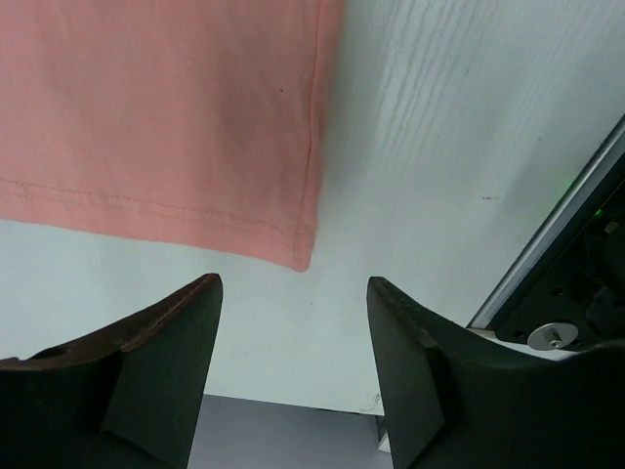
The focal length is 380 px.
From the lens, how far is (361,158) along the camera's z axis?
173 millimetres

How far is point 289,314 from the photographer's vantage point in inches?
9.65

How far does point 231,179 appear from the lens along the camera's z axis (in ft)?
0.599

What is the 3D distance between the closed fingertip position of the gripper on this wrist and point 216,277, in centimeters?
3.2

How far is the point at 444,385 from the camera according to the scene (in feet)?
0.228

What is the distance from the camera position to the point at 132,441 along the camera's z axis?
0.252ft

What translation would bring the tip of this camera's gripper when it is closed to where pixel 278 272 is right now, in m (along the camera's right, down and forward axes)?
(-0.012, 0.001, 0.072)

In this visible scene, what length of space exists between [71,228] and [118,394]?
0.552ft

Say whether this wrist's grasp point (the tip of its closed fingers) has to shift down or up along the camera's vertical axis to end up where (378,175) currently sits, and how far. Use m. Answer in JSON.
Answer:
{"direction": "up", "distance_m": 0.047}

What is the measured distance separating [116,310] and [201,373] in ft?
0.503

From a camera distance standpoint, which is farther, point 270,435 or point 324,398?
point 270,435

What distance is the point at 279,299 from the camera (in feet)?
0.777

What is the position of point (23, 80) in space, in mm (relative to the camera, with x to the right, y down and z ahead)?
(-117, -66, 156)

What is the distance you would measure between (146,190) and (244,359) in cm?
14.9

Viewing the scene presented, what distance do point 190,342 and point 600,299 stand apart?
0.700ft

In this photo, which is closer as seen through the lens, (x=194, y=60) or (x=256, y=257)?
(x=194, y=60)

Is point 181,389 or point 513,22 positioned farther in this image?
point 513,22

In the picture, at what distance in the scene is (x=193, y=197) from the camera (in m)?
0.190

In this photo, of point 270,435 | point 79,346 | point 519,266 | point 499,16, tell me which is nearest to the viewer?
point 79,346

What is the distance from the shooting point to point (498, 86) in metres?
0.149

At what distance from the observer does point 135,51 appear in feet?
0.482

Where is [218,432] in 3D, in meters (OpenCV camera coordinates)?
(-0.081, 0.172, 0.340)

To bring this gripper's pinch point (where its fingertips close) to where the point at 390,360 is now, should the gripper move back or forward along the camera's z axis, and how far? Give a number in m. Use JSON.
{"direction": "back", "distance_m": 0.036}

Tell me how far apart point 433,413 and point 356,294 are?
0.506 feet

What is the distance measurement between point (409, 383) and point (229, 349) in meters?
0.203

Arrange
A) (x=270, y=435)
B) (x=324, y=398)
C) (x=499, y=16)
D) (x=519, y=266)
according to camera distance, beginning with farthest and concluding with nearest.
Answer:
(x=270, y=435) > (x=324, y=398) > (x=519, y=266) > (x=499, y=16)

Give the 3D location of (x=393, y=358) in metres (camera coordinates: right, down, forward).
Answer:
(0.024, 0.033, 0.109)
